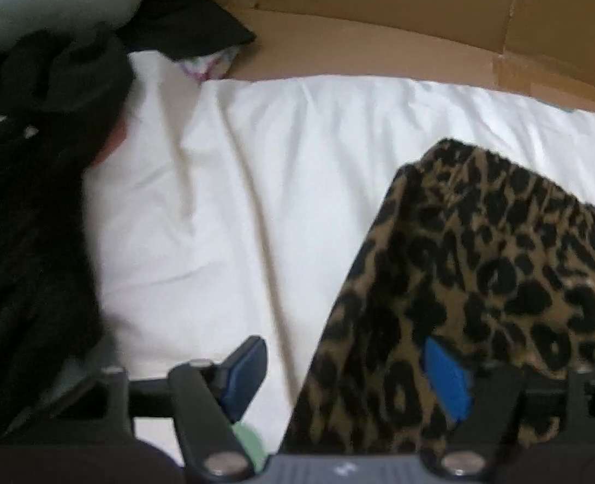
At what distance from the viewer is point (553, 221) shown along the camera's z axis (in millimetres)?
205

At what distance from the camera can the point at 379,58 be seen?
371 millimetres

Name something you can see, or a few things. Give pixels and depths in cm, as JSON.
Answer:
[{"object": "leopard-print garment", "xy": [568, 290], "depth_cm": 18.3}, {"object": "white sheet", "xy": [251, 170], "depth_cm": 27.6}]

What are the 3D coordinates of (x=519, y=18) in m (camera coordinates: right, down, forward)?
(0.220, -0.233, 0.322)

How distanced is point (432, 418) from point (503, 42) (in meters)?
0.380

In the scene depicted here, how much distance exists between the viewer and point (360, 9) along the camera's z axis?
1.302 feet

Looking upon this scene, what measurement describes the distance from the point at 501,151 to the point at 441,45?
0.601 ft

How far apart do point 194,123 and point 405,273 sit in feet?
0.627

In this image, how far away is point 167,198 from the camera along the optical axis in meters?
0.259

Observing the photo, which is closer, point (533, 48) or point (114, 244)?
point (114, 244)

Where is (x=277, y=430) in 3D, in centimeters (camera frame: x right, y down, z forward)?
(-1.2, 9.8, 19.6)

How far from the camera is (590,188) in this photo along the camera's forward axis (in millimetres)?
247

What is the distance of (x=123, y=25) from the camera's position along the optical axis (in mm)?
324

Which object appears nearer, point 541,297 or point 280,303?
point 541,297

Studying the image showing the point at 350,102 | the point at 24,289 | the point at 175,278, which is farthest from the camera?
the point at 350,102

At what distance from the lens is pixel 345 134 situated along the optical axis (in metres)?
0.285

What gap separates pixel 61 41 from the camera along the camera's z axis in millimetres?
256

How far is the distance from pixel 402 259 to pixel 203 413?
148 millimetres
